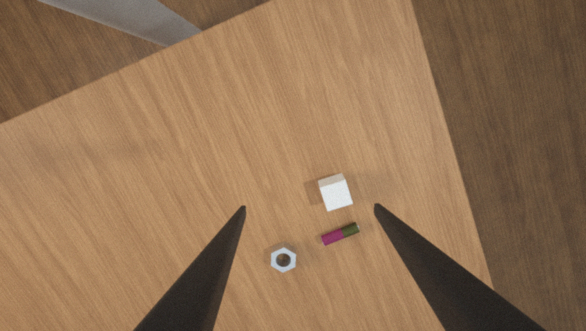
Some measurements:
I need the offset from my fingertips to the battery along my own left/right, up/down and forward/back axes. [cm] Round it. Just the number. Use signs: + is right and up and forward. 6, -13, 21
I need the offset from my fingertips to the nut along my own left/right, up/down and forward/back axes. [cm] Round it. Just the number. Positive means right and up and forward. -2, -18, 21
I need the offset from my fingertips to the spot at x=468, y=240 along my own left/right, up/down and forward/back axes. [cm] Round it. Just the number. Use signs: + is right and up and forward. 23, -15, 22
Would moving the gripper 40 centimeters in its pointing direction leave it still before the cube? nope
